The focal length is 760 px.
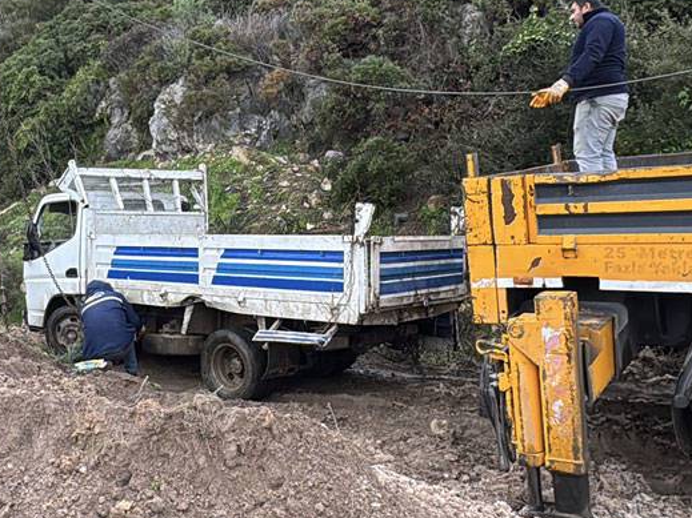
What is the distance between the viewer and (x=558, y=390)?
147 inches

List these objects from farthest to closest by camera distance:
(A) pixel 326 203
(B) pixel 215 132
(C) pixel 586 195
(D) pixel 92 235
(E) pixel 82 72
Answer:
(E) pixel 82 72 → (B) pixel 215 132 → (A) pixel 326 203 → (D) pixel 92 235 → (C) pixel 586 195

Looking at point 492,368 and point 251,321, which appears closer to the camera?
point 492,368

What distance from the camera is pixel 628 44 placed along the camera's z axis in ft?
28.9

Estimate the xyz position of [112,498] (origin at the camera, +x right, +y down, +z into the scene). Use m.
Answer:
(-1.02, 1.04, 3.21)

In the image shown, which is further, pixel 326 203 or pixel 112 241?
pixel 326 203

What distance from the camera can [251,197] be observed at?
11.0 metres

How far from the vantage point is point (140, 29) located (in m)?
14.7

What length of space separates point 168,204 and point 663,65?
5.25 meters

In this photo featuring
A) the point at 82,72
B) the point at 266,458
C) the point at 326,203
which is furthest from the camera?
the point at 82,72

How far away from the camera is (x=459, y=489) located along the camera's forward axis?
175 inches

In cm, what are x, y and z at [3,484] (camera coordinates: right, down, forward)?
(-156, 103, 327)

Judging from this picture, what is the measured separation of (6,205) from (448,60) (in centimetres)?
881

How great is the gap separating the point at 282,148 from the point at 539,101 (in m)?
7.08

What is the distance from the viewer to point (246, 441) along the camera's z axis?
3625 mm

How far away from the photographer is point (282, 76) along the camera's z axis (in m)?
12.0

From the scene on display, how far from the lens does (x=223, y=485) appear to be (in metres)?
3.43

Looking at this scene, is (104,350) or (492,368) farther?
(104,350)

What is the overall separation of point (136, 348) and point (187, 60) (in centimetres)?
735

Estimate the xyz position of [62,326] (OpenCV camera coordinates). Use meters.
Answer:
(-3.15, 0.75, 8.02)

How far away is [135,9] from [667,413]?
44.5 feet

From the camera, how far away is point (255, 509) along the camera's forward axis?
131 inches

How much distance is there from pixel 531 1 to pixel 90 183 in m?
6.51
